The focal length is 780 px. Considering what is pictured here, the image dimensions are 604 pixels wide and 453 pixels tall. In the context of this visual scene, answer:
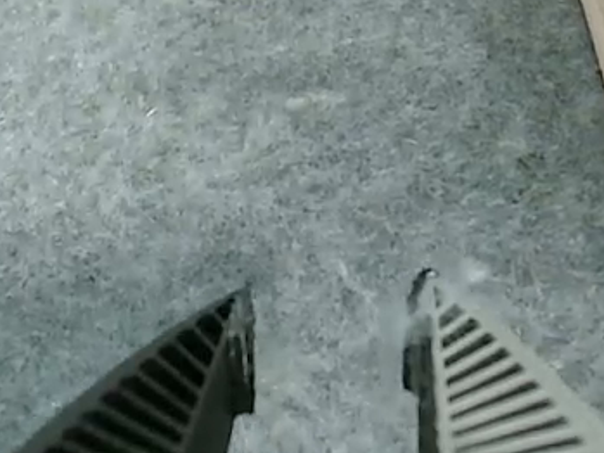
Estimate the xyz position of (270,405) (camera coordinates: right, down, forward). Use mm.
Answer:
(-7, 40, 179)

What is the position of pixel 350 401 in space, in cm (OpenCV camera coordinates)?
(1.1, 3.9, 17.7)

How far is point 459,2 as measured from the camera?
0.659 feet

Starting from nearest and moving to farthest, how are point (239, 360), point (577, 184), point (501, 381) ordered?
1. point (501, 381)
2. point (239, 360)
3. point (577, 184)

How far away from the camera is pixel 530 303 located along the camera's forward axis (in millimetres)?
179

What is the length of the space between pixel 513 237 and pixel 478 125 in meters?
0.03

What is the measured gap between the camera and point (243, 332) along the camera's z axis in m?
0.13

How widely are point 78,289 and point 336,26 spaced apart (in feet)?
0.31

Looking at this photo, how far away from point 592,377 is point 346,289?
0.187 feet

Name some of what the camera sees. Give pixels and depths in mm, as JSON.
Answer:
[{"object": "mat", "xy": [90, 42], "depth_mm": 208}]

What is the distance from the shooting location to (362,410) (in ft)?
0.58

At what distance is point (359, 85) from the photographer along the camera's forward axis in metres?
0.20

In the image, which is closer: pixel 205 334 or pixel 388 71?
pixel 205 334

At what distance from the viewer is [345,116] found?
196 mm

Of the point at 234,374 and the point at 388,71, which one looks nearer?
the point at 234,374

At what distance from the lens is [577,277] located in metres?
0.18

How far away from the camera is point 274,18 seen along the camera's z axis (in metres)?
0.20
